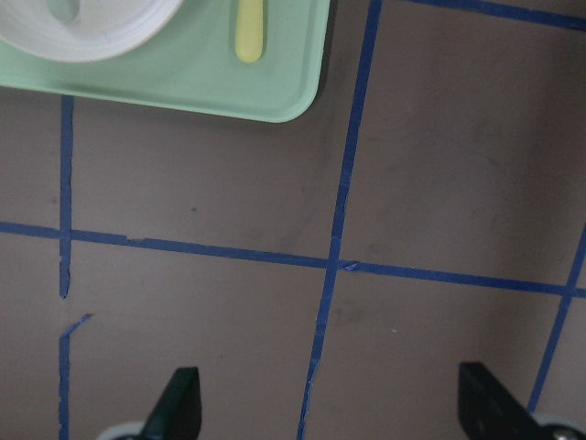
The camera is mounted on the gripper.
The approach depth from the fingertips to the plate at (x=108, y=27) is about 195 millimeters.
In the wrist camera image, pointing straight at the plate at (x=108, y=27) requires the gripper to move up.
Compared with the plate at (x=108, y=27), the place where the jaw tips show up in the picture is lower.
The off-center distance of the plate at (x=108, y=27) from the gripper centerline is 161 millimeters to the left.
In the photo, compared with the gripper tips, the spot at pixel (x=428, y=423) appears lower.
